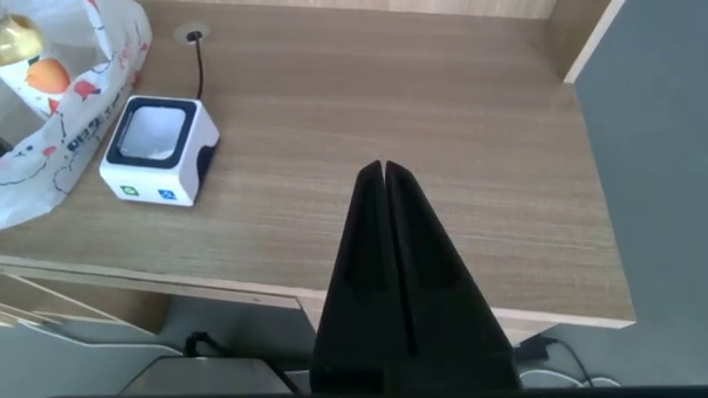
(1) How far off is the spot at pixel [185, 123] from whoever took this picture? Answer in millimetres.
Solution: Somewhere near 414 millimetres.
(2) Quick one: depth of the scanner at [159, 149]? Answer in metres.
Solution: Maybe 0.40 metres.
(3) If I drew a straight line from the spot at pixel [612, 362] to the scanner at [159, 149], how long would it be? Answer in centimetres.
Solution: Estimated: 118 centimetres.
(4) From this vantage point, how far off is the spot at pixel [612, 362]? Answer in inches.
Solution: The depth is 40 inches.
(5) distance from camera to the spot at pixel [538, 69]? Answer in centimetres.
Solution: The camera is 54 centimetres from the spot at pixel [538, 69].
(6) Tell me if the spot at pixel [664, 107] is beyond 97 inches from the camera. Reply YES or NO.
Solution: NO
